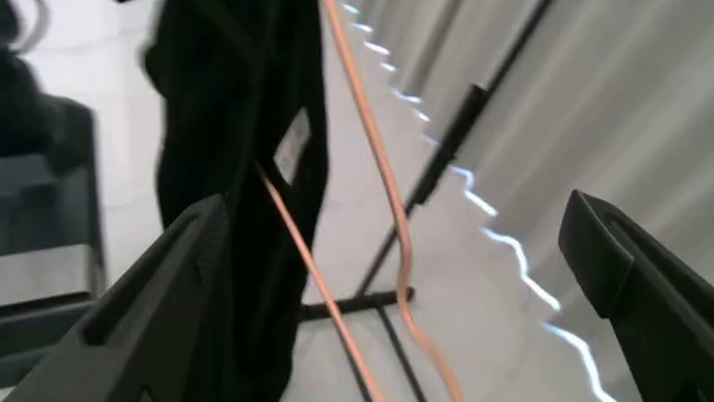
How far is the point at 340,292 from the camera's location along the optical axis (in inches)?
51.90

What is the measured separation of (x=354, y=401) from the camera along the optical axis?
1.107 meters

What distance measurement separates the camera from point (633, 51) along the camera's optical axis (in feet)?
4.152

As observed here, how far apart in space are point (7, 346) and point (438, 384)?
3.495 ft

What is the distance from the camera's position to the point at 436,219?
65.57 inches

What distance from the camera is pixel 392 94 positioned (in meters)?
2.165

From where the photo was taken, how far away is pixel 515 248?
1671 mm

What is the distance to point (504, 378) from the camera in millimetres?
1285

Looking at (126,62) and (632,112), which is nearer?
(632,112)

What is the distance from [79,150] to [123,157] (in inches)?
39.41

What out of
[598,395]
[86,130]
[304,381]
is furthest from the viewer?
[598,395]

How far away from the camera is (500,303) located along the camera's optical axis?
1479mm

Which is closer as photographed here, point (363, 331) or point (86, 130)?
point (86, 130)

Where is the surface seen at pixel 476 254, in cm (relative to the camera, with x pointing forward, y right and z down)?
(160.3, 42.5, 19.0)

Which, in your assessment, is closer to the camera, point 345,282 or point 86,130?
point 86,130

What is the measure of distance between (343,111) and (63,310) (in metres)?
1.647

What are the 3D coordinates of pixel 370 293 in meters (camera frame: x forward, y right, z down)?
(1.335, 0.039, 0.274)

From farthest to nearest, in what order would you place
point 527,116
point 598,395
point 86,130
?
point 527,116 > point 598,395 > point 86,130

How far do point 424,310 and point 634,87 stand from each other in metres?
0.872

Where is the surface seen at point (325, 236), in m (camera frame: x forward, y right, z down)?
(1.447, -0.100, 0.113)

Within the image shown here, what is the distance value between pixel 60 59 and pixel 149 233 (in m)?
0.821

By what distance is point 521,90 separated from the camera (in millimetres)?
1648

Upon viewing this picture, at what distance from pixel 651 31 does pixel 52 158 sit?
1401 mm
